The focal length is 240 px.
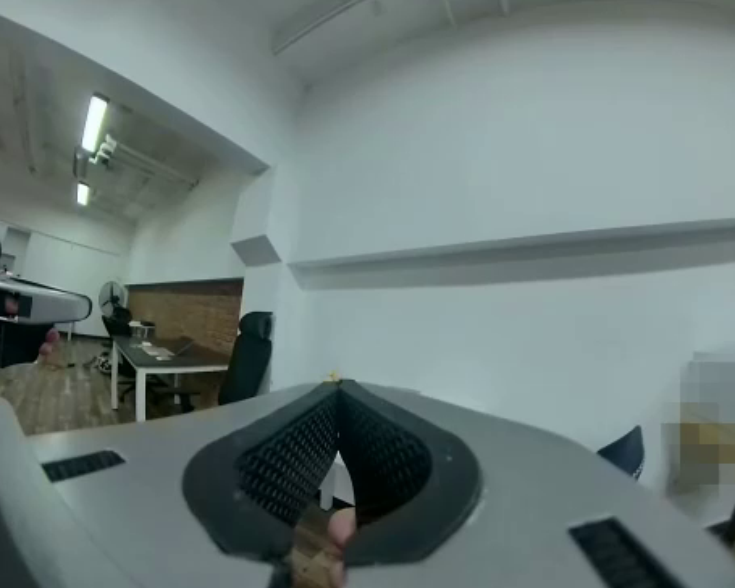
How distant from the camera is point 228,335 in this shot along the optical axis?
1.92 m

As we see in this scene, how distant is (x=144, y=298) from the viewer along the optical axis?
3307 millimetres

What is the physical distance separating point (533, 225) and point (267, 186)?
148.3 cm

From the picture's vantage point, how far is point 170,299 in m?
2.67

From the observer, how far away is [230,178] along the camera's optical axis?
2.08m

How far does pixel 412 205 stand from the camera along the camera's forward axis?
1105 millimetres

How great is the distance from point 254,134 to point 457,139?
1231 millimetres

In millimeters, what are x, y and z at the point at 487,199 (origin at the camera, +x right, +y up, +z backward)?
(516, 387, -946)

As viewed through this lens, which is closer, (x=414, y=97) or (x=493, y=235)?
(x=493, y=235)

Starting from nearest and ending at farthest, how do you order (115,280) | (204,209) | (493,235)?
1. (493,235)
2. (204,209)
3. (115,280)

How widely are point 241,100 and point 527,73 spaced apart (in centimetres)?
168.2

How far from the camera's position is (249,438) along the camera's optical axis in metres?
0.07

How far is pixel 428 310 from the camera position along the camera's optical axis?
118.3cm

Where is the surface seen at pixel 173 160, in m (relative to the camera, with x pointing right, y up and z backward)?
(-2.658, 1.796, -2.427)

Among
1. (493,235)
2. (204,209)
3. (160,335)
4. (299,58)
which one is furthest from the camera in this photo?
(160,335)

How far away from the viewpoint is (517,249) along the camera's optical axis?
1.02 m

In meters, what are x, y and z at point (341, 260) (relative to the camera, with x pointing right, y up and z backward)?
(-0.144, 0.185, -1.354)

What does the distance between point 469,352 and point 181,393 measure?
5.175 ft

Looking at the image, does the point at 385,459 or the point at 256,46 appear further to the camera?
the point at 256,46

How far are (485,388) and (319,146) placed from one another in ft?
5.64

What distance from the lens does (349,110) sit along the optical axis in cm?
138.1

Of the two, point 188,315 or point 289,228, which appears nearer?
point 289,228

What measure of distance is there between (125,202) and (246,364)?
5.20 metres
